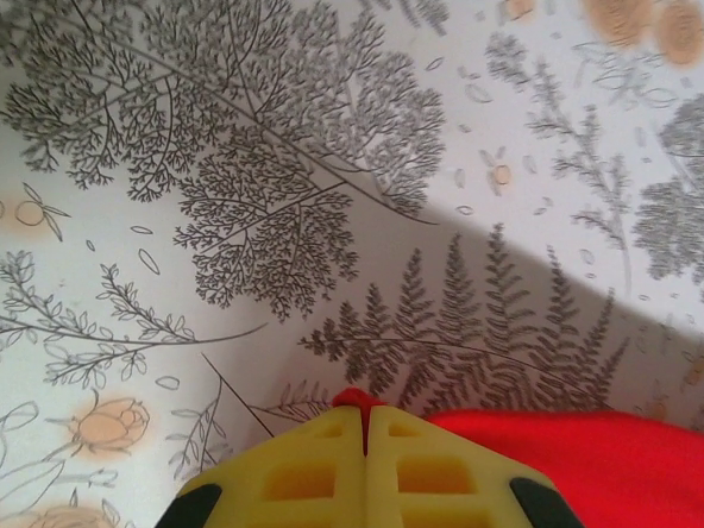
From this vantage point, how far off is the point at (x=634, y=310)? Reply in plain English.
From the lens, the point at (x=634, y=310) is about 21.8cm away.
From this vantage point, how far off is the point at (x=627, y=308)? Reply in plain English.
From the lens, the point at (x=627, y=308) is about 21.6cm away.
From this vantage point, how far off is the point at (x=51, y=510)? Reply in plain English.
From the lens, the point at (x=51, y=510) is about 14.0cm away.
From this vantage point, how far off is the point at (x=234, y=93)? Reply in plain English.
From the lens, the point at (x=234, y=93) is about 14.3cm away.
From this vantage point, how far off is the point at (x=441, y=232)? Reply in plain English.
From the lens, the point at (x=441, y=232) is about 17.5cm away.
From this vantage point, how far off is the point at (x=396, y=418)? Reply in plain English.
From the lens, the point at (x=396, y=418) is about 8.4cm away.
